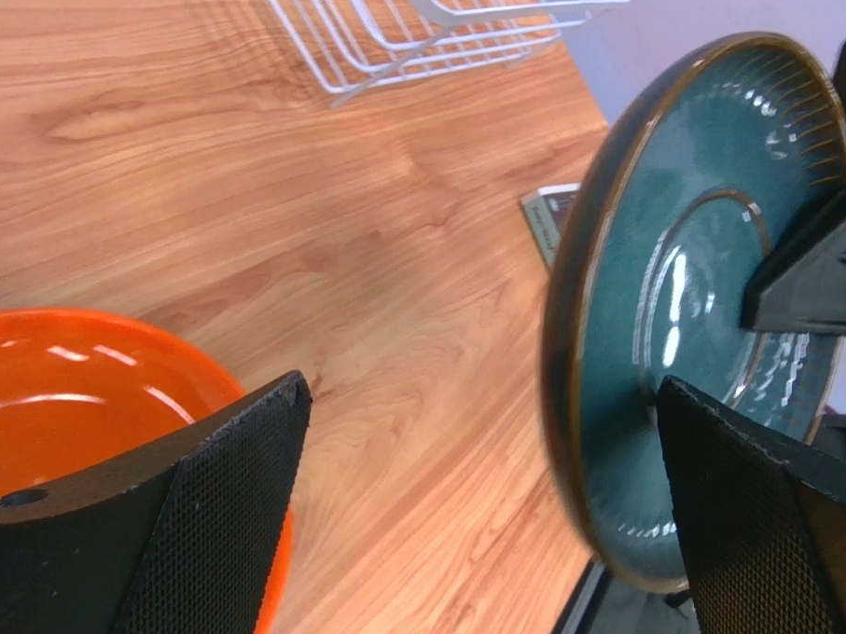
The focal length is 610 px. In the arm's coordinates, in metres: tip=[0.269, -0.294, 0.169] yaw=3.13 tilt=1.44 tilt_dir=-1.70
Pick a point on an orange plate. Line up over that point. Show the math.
Orange plate: pixel (23, 393)
Spot straight below the gripper: (479, 391)
Offset right in the picture ~ -0.078 m
Offset up in the picture ~ 0.019 m
Picture right, in the arm's axes = (cos(yaw), sin(yaw)) = (cos(3.13), sin(3.13)) = (-1.000, 0.012)
Picture up, in the arm's axes = (-sin(yaw), cos(yaw)) = (-0.012, -1.000)
Move = offset right * picture right + offset up * picture up = -0.078 * (-1.000, 0.012) + 0.019 * (-0.012, -1.000) = (0.078, -0.020) m
Goal = tip + move = (0.269, -0.294) + (0.078, -0.020) = (0.347, -0.314) m
Length of the move = sqrt(0.078**2 + (-0.020)**2) = 0.081 m
Lined up already (within 0.02 m)? 0.081 >= 0.02, so no
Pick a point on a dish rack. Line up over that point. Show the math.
Dish rack: pixel (384, 27)
Spot straight below the gripper: (479, 391)
Offset right in the picture ~ 0.041 m, after correcting for the viewing angle (in raw pixels, the point is left of the landing spot)
Offset up in the picture ~ 0.345 m
Picture right, in the arm's axes = (cos(yaw), sin(yaw)) = (cos(3.13), sin(3.13)) = (-1.000, 0.012)
Picture up, in the arm's axes = (-sin(yaw), cos(yaw)) = (-0.012, -1.000)
Move = offset right * picture right + offset up * picture up = 0.041 * (-1.000, 0.012) + 0.345 * (-0.012, -1.000) = (-0.045, -0.345) m
Goal = tip + move = (0.269, -0.294) + (-0.045, -0.345) = (0.224, -0.639) m
Length of the move = sqrt((-0.045)**2 + (-0.345)**2) = 0.348 m
Lined up already (within 0.02 m)? 0.348 >= 0.02, so no
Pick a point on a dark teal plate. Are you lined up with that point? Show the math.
Dark teal plate: pixel (724, 153)
Spot straight below the gripper: (479, 391)
Offset right in the picture ~ 0.029 m
Offset up in the picture ~ 0.057 m
Picture right, in the arm's axes = (cos(yaw), sin(yaw)) = (cos(3.13), sin(3.13)) = (-1.000, 0.012)
Picture up, in the arm's axes = (-sin(yaw), cos(yaw)) = (-0.012, -1.000)
Move = offset right * picture right + offset up * picture up = 0.029 * (-1.000, 0.012) + 0.057 * (-0.012, -1.000) = (-0.030, -0.057) m
Goal = tip + move = (0.269, -0.294) + (-0.030, -0.057) = (0.239, -0.351) m
Length of the move = sqrt((-0.030)**2 + (-0.057)**2) = 0.064 m
Lined up (within 0.02 m)? 0.064 >= 0.02, so no
